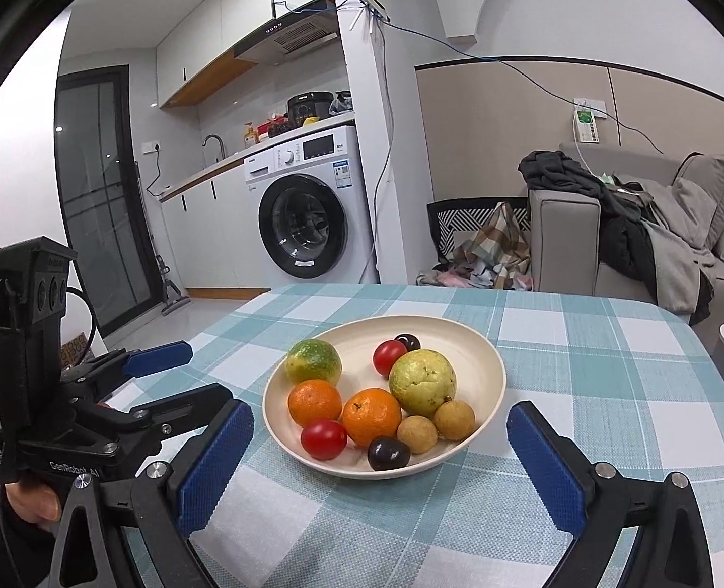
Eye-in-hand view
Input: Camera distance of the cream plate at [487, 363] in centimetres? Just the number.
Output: 23.6
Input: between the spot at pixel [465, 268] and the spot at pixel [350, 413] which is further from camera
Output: spot at pixel [465, 268]
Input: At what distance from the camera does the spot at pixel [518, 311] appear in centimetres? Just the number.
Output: 33.8
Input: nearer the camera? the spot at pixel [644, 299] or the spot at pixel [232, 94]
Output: spot at pixel [644, 299]
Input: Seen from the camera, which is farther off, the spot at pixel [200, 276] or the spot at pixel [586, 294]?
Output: spot at pixel [200, 276]
